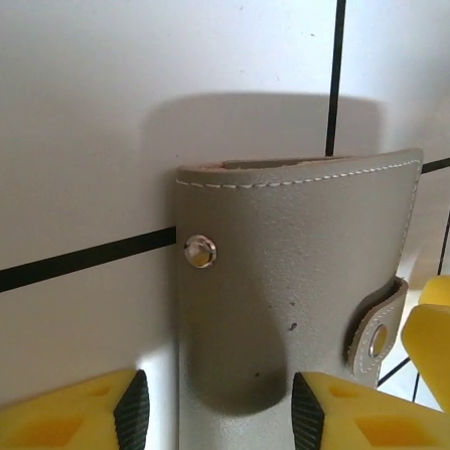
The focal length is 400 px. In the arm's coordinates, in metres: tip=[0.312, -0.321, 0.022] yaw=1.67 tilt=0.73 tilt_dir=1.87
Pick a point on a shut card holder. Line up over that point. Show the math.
Shut card holder: at (297, 262)
Going straight down, the gripper lands at: (220, 388)
Offset right in the image ~ 0.012 m
Offset up in the image ~ 0.032 m
Image right, in the arm's axes = (cos(yaw), sin(yaw)) = (cos(1.67), sin(1.67)) = (-0.099, 0.995)
Image up, in the arm's axes = (-sin(yaw), cos(yaw)) = (-0.995, -0.099)
Move = offset right * image right + offset up * image up = 0.012 * (-0.099, 0.995) + 0.032 * (-0.995, -0.099) = (-0.033, 0.009) m
Goal = tip + move = (0.312, -0.321) + (-0.033, 0.009) = (0.279, -0.312) m
Distance to move = sqrt((-0.033)**2 + 0.009**2) = 0.034 m
Lined up before moving (within 0.02 m)? 0.034 >= 0.02, so no
